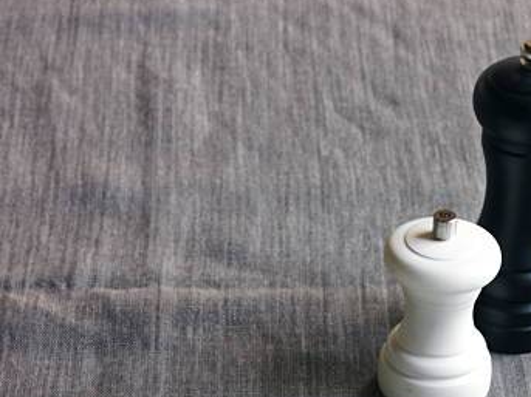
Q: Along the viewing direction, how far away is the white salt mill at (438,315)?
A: 1.21 meters.
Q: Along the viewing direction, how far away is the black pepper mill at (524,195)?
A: 1.25 meters.
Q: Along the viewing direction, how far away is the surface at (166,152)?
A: 1.46 meters.
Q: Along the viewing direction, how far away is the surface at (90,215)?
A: 1.40 meters.
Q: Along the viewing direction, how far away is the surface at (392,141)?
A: 1.47 meters.
